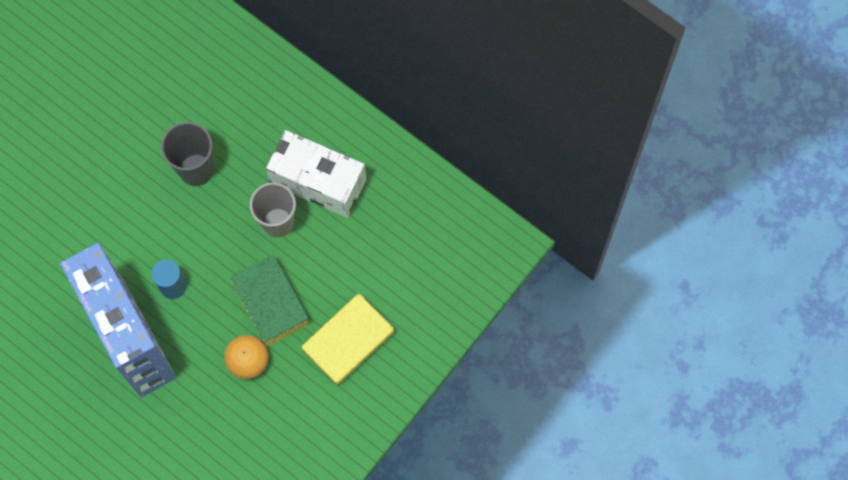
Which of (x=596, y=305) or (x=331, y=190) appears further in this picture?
(x=596, y=305)

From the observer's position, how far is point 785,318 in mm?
3409

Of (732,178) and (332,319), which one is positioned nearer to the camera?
(332,319)

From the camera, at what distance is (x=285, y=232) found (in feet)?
8.537

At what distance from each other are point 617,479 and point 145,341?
4.107ft

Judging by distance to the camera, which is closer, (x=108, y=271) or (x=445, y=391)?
(x=108, y=271)

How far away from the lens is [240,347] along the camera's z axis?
99.22 inches

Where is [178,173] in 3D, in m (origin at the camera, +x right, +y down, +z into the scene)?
(-0.358, -0.097, 2.578)

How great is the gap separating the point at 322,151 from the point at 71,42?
44.8 centimetres

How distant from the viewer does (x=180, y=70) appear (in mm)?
2697

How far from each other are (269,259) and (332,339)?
0.494 ft

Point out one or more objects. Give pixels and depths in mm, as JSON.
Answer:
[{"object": "cup", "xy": [273, 209], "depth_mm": 2629}, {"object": "box", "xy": [118, 320], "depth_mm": 2370}]

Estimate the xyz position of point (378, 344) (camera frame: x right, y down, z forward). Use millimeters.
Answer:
(-66, 151, 2553)

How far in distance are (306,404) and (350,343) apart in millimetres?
109

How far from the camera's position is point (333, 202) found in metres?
2.585

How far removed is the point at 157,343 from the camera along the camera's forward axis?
2.551 metres

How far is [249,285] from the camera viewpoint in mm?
2568

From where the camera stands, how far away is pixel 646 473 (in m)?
3.328
